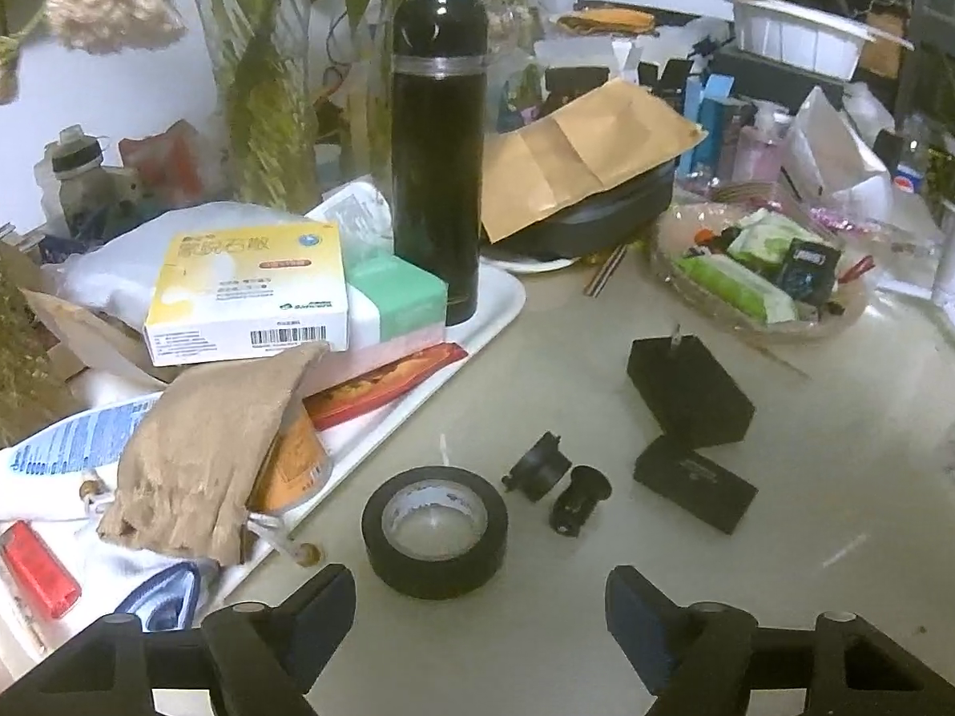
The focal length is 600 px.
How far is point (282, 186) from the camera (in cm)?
41.1
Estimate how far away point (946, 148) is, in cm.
118.9
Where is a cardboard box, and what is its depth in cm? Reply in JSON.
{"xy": [252, 291], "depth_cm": 29.8}
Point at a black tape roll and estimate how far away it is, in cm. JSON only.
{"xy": [444, 566], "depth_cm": 27.4}
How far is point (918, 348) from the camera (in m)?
0.46
